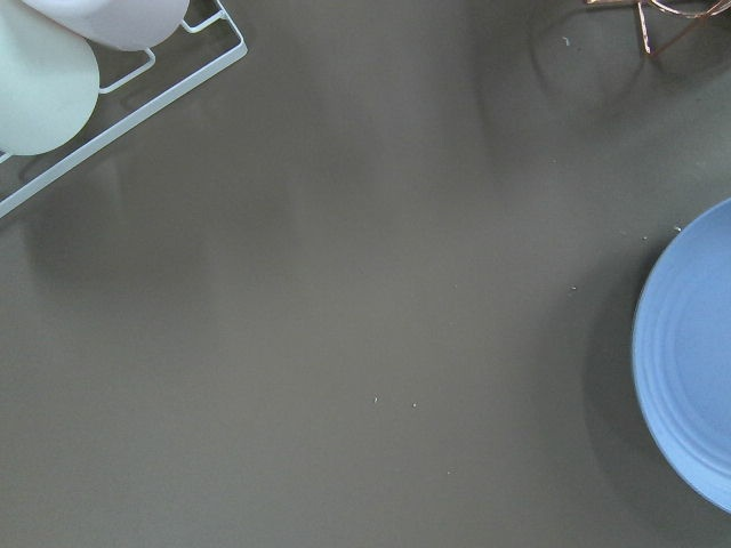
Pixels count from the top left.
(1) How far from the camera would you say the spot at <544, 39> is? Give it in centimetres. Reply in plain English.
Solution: Its depth is about 37.5 centimetres.
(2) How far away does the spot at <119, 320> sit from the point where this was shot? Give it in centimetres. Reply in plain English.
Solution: It's about 35.9 centimetres away.
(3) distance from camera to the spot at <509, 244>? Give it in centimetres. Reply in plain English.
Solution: Roughly 36.8 centimetres.
